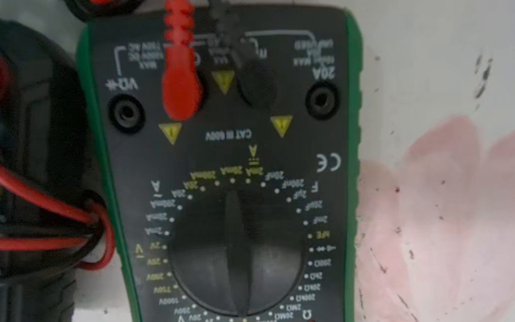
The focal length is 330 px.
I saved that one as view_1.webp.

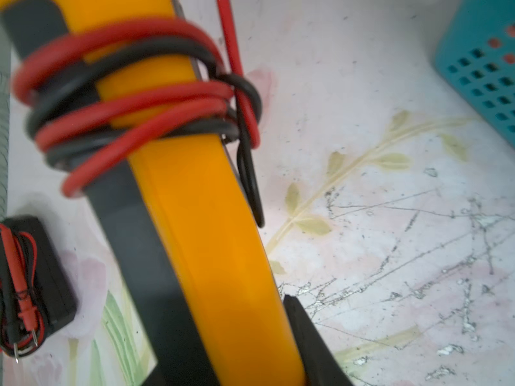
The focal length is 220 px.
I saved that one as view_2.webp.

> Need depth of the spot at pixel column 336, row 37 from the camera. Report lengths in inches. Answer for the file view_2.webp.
Maybe 7.2 inches.
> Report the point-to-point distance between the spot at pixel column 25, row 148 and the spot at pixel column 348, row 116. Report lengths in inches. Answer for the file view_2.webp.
I get 13.6 inches.
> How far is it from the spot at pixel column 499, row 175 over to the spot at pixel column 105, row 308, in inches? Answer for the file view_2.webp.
Close to 14.4 inches.
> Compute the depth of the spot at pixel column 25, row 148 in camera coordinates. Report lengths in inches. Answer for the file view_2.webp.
Around 9.1 inches.
